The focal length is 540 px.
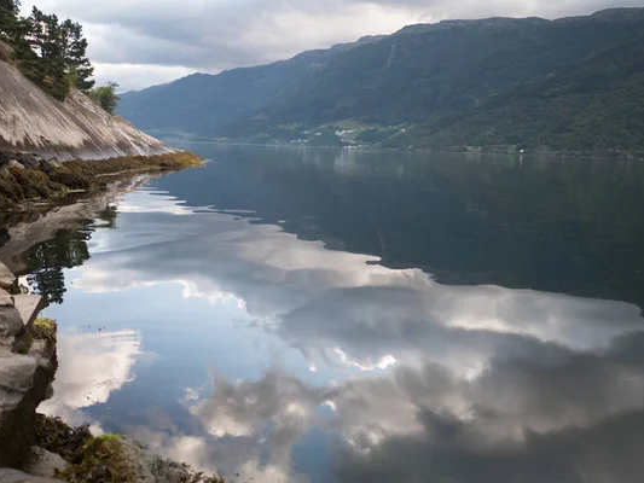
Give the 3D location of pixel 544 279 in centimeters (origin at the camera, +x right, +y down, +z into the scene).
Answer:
(968, 166, 2346)

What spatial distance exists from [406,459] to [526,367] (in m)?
5.65

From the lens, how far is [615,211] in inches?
1881

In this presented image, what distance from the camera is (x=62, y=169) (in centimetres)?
4893

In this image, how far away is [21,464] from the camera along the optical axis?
7901 millimetres

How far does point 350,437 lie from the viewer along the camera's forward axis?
417 inches

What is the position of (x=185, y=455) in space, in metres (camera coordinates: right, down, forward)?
(-2.46, 3.87, 9.69)

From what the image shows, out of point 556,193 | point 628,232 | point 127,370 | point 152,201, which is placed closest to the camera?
point 127,370

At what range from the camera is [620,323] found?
1796 centimetres

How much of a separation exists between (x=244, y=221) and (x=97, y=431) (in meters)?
28.3

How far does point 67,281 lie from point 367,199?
36715 millimetres

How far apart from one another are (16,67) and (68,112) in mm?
7401

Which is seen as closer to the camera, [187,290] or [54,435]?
[54,435]

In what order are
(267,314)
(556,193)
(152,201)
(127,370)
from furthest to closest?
(556,193) > (152,201) > (267,314) > (127,370)

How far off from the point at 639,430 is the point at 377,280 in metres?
12.3

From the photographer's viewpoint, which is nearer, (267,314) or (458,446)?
(458,446)

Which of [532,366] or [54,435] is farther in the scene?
[532,366]

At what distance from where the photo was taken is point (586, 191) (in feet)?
225

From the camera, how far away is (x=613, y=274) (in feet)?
80.9

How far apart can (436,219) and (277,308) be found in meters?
24.7

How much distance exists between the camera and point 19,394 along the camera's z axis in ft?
26.2

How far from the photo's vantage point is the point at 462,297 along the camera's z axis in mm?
20280

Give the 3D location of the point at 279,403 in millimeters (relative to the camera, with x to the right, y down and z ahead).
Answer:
(-930, 3571, 11807)
